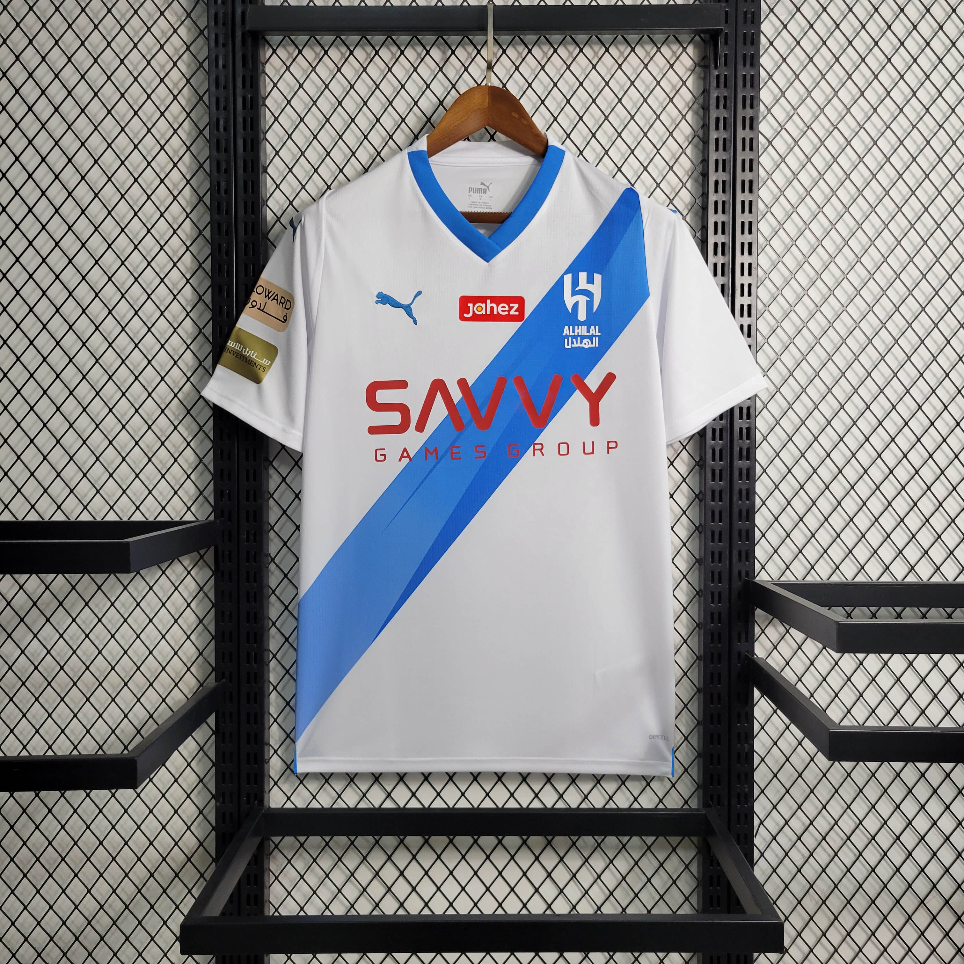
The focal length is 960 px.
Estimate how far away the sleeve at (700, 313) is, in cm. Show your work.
Edges: (648, 199), (675, 440)
Real span ≈ 28.9 cm
Apparent span = √((675 - 648)² + (440 - 199)²) = 243 px
Depth = focal length · real span / apparent span = 960 · 28.9 / 243 = 114.2 cm
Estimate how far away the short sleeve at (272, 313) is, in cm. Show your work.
Edges: (322, 199), (298, 450)
Real span ≈ 30.2 cm
Apparent span = √((322 - 298)² + (450 - 199)²) = 252 px
Depth = focal length · real span / apparent span = 960 · 30.2 / 252 = 115.0 cm
